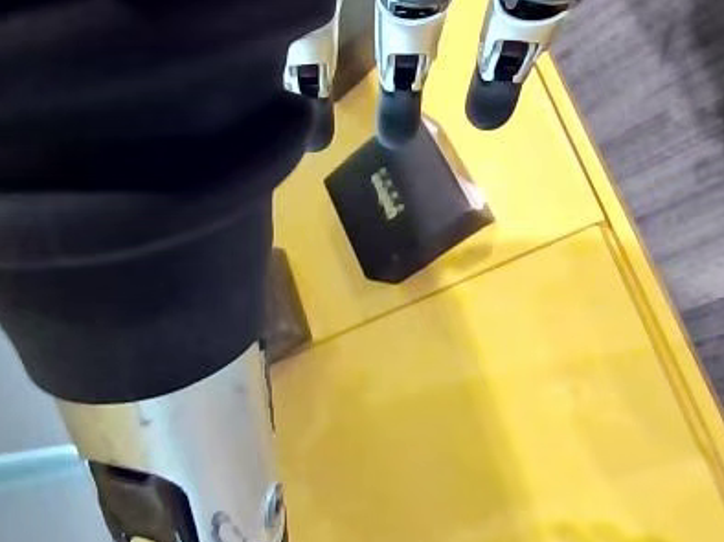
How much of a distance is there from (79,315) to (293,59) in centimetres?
9.5

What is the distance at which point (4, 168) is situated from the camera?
45 mm

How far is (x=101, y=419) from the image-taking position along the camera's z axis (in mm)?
60

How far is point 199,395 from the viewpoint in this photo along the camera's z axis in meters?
0.06

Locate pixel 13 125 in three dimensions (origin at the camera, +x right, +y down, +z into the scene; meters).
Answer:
(-0.029, -0.012, 0.044)

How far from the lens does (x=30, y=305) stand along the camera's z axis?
56 millimetres

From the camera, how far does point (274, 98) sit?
0.06 metres

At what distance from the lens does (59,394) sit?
2.42 inches

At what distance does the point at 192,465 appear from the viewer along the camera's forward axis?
0.202 ft

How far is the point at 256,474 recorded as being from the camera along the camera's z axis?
0.07 metres

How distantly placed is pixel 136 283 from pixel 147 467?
22 mm

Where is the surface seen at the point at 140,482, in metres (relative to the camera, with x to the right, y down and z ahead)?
(-0.026, 0.025, 0.063)

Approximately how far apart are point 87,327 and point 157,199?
0.02 m

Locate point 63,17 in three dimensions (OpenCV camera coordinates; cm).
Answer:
(-2.3, -1.9, 4.1)

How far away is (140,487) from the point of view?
6.3cm
